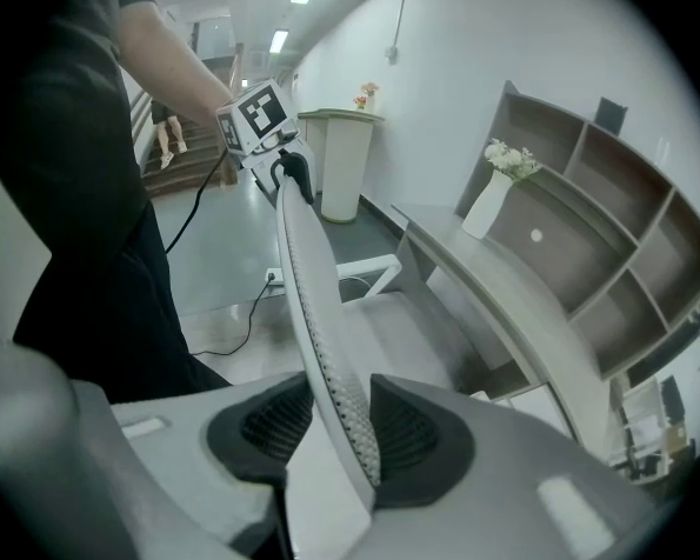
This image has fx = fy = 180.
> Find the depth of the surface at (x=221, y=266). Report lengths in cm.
88.2 cm
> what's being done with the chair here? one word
Moving
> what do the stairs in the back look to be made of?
Probably wood
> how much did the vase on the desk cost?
Can't tell from the photo
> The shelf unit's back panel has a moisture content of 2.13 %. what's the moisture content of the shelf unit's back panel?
2.13 %
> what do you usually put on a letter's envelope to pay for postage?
A stamp
